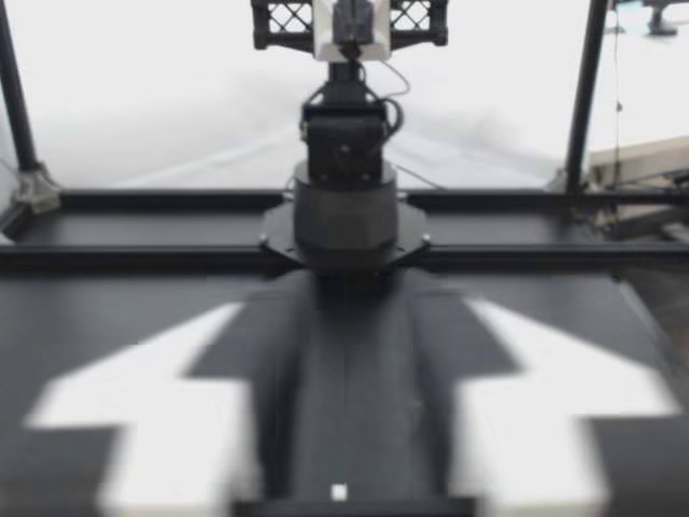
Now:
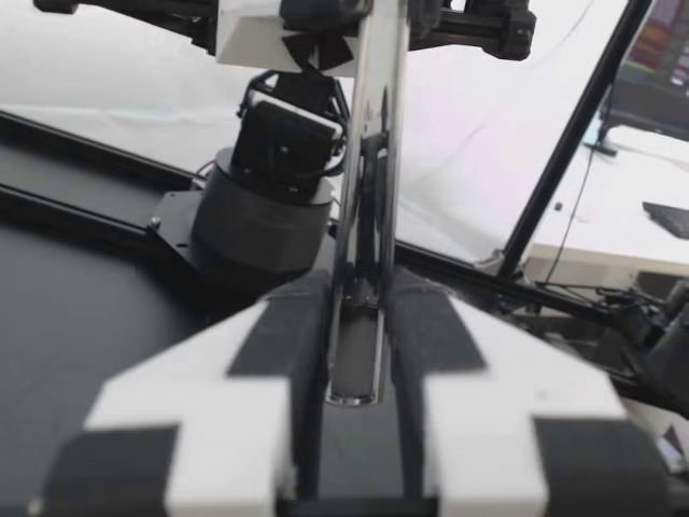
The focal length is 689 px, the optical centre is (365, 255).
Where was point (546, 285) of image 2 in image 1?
[615, 186]
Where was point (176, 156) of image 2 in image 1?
[264, 179]
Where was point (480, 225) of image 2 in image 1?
[540, 152]
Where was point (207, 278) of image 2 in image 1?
[316, 269]
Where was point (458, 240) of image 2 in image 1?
[523, 171]
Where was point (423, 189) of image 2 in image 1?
[480, 136]
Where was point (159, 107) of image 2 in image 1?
[239, 142]
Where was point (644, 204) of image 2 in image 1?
out of view
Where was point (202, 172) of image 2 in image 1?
[289, 186]
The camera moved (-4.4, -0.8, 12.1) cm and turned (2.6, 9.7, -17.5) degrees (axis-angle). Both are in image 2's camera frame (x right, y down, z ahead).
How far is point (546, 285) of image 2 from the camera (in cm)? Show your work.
In image 1: (615, 186)
Lens distortion: small
Without the rotation = (615, 186) rotated by (-2.6, -9.7, 17.5) degrees = (495, 277)
Shift in x = 495 - 546 = -51 px
Pixels from centre = 495 - 365 = 130 px
Depth = (focal length * move right - pixels from centre * move ahead) / shift = (689 * (-4.4) - 130 * 12.1) / (-51) = (-3031.6 - 1573) / (-51) = -4604.6 / (-51) = 90.3 cm
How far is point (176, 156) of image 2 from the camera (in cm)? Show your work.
In image 1: (264, 179)
Lens distortion: small
Without the rotation = (264, 179) rotated by (-2.6, -9.7, 17.5) degrees = (167, 162)
Shift in x = 167 - 176 = -9 px, too small to triangulate
Depth by eye ≈ 86.4 cm
